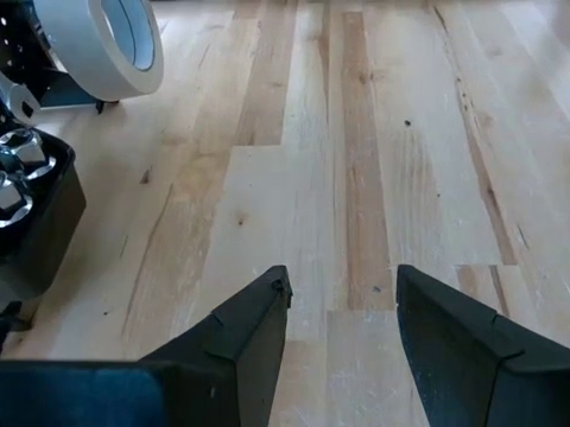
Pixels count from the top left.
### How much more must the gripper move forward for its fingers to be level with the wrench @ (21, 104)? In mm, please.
171 millimeters

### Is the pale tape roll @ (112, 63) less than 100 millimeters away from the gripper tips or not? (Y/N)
N

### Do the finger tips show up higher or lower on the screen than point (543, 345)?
higher

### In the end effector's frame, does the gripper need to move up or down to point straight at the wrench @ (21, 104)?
up

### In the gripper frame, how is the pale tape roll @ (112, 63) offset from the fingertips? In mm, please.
left 156 millimeters, then up 66 millimeters, then forward 202 millimeters

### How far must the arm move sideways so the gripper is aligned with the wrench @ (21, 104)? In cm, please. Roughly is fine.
left 21 centimeters

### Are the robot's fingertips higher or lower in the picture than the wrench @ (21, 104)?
lower

